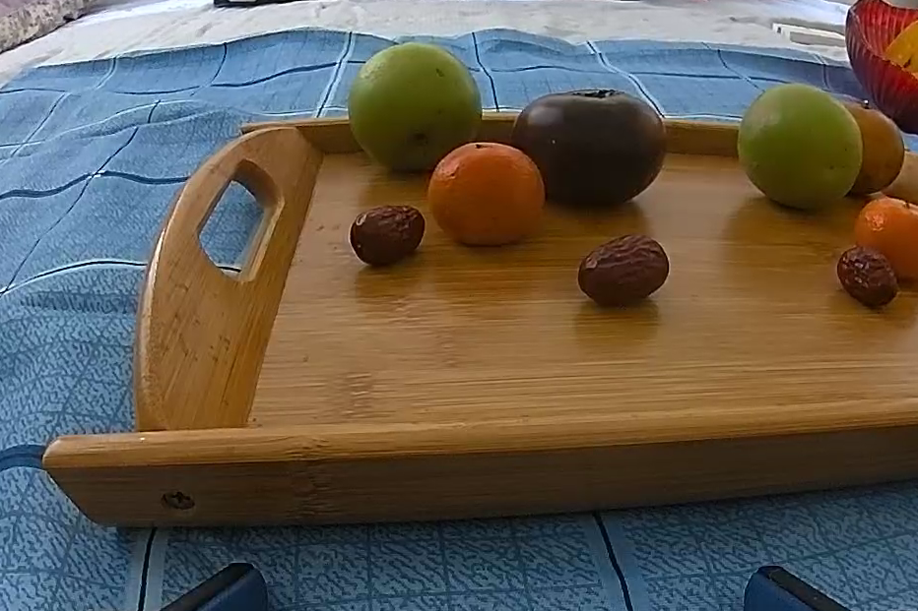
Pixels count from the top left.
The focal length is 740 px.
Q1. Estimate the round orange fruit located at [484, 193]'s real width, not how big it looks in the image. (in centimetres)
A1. Around 4.2 cm, I'd say.

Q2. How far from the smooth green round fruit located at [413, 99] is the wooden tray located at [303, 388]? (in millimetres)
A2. About 160 mm apart.

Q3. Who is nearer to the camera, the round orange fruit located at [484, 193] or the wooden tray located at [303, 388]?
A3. That's the wooden tray.

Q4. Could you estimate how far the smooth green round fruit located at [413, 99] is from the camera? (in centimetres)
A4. Close to 29.7 cm.

